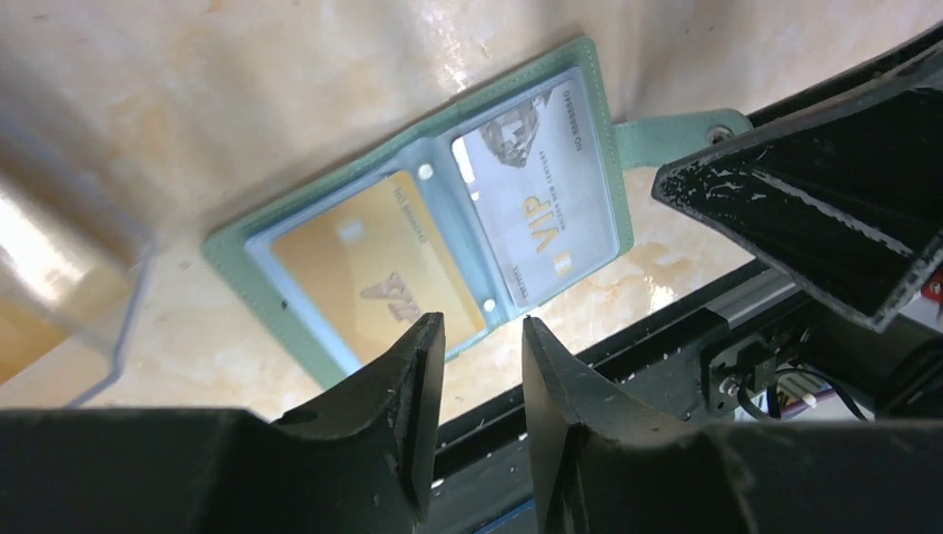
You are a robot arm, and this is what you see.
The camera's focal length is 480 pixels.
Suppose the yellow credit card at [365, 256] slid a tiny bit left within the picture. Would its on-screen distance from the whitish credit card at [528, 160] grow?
yes
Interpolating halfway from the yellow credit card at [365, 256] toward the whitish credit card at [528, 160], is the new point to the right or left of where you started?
right
